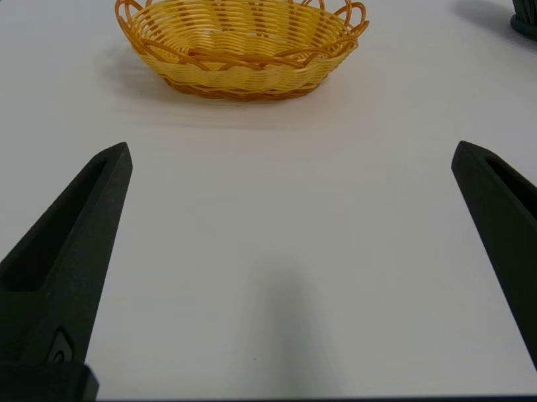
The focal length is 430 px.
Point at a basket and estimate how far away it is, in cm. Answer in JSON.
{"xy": [272, 57], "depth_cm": 27.9}
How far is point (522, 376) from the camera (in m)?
0.175
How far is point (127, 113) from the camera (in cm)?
30.7
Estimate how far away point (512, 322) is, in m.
0.194
